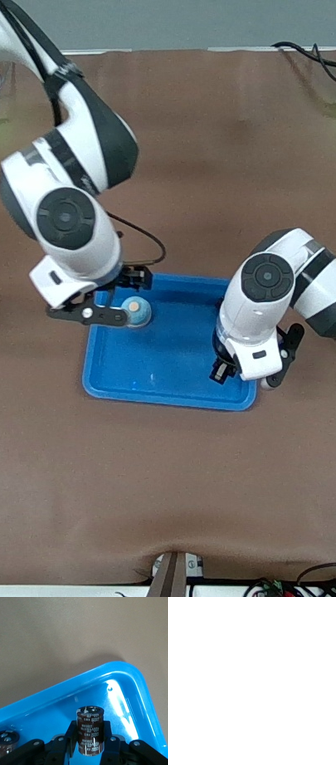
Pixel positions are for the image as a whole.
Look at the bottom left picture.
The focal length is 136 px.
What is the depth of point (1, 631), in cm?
15.7
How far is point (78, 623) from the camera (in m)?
0.17
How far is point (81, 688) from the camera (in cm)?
14.9
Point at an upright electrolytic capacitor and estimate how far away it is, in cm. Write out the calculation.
Position in the image: (90, 726)
Opposite edges: (90, 706), (90, 756)
Size in the image = 756 − 706 = 50 px
Real size ≈ 5.1 cm
Distance = focal length × real size ÷ size in the image = 136 × 5.1 ÷ 50 = 13.9 cm
